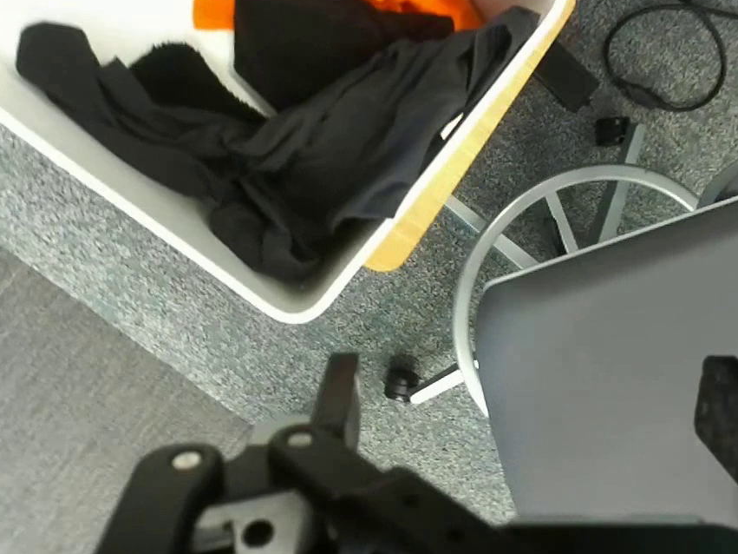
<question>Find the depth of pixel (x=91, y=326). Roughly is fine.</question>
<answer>1.2 meters</answer>
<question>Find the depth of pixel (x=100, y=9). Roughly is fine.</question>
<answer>0.5 meters</answer>
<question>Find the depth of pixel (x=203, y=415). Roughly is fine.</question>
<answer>1.3 meters</answer>
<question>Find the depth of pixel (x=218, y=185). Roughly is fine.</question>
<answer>0.5 meters</answer>
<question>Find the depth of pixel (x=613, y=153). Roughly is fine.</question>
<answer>1.2 meters</answer>
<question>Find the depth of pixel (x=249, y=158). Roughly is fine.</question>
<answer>0.5 meters</answer>
